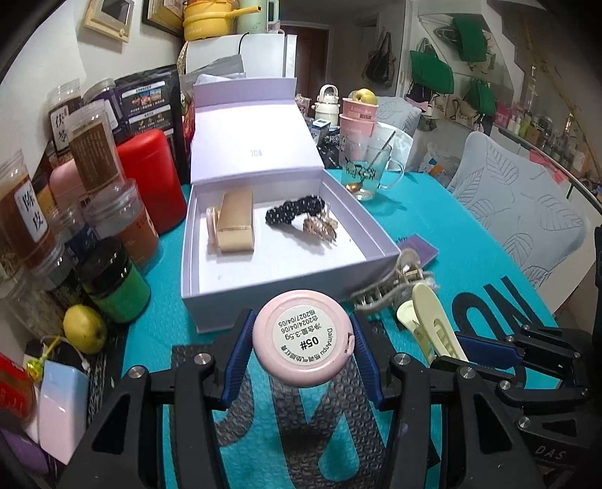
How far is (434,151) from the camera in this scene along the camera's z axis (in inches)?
70.39

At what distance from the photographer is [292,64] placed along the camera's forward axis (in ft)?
2.634

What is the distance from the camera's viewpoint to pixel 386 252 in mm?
253

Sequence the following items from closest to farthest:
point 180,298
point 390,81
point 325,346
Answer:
point 325,346, point 180,298, point 390,81

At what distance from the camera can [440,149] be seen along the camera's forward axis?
180.8 centimetres

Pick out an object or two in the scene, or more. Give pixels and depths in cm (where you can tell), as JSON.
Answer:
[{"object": "glass mug", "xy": [367, 169]}, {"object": "black beaded hair tie", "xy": [294, 213]}, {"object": "red canister", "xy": [149, 177], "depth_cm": 25.7}, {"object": "open lilac box", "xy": [288, 266], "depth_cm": 28.1}, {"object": "lemon", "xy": [85, 329]}, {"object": "gold rectangular case", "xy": [237, 222], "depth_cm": 27.7}]

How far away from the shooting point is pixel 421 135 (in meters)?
1.775

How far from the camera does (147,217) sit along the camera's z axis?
0.250 metres

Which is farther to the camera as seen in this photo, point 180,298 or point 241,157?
point 241,157

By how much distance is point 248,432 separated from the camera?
14.4 centimetres

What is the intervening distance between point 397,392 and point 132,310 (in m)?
0.257

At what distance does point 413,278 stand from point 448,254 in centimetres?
16.6

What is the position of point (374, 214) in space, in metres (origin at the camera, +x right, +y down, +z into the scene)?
(0.132, -0.069, 0.385)

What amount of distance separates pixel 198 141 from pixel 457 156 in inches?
94.69

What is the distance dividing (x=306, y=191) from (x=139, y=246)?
0.924 ft

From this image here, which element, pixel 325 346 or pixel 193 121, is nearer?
pixel 325 346

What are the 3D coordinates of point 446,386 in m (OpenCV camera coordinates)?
(0.054, 0.049, 0.061)

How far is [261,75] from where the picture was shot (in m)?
0.809
